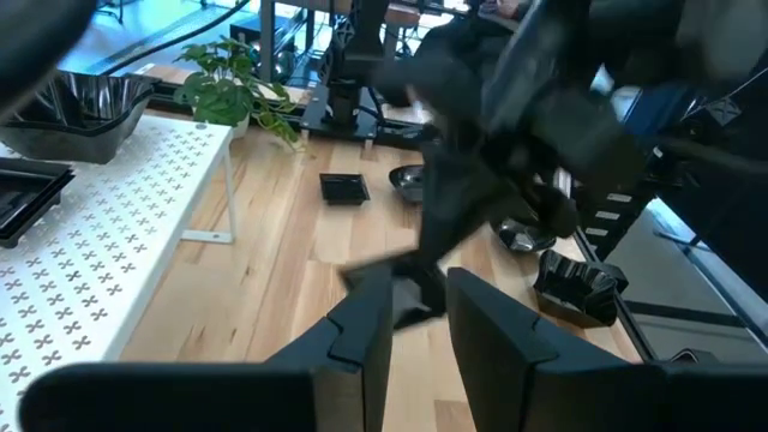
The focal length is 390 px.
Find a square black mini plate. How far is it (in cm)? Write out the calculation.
Pixel: (342, 186)
Edges: (322, 189), (366, 189)
Span in the image = 366 - 322 = 44 px
Real span ~ 6.1 cm
Depth = focal length * real span / span in the image = 390 * 6.1 / 44 = 54.1 cm
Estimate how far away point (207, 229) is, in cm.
44.3
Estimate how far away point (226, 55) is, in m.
0.561
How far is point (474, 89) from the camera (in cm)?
21.7
